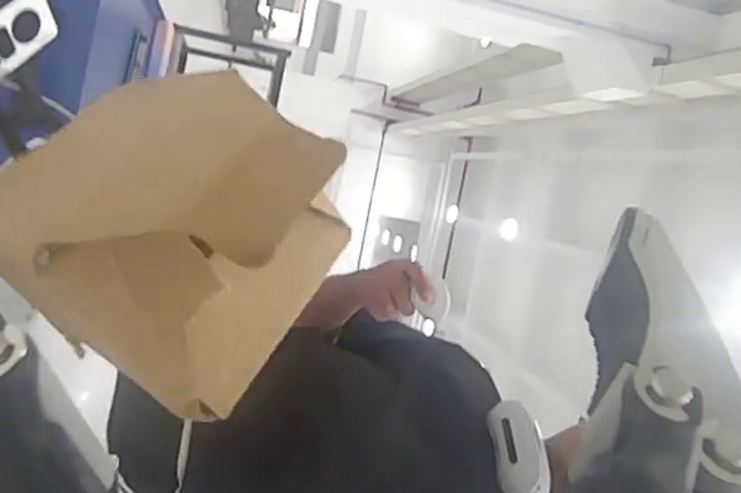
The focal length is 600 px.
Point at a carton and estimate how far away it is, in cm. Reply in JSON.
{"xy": [173, 227], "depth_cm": 13.1}
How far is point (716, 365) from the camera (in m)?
0.091
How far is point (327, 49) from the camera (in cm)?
759.2
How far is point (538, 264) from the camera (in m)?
6.658
